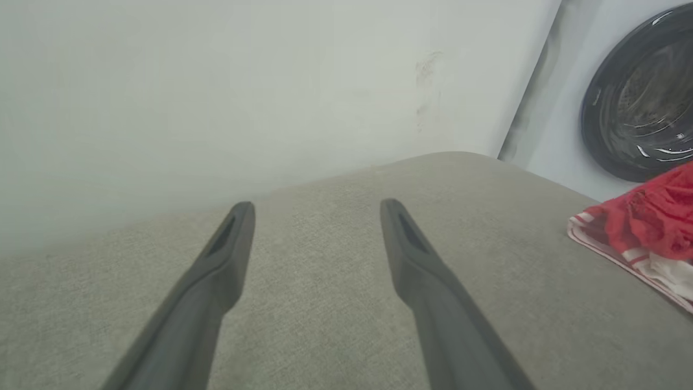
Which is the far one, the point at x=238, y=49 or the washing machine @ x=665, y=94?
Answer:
the washing machine @ x=665, y=94
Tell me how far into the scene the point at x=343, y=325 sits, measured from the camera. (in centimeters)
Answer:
approx. 20.4 cm
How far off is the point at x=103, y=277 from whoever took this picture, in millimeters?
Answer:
approx. 215 mm
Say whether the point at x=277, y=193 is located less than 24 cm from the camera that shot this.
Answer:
no
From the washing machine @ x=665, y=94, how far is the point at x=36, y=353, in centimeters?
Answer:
approx. 125.5 cm
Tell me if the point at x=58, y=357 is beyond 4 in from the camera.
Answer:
yes
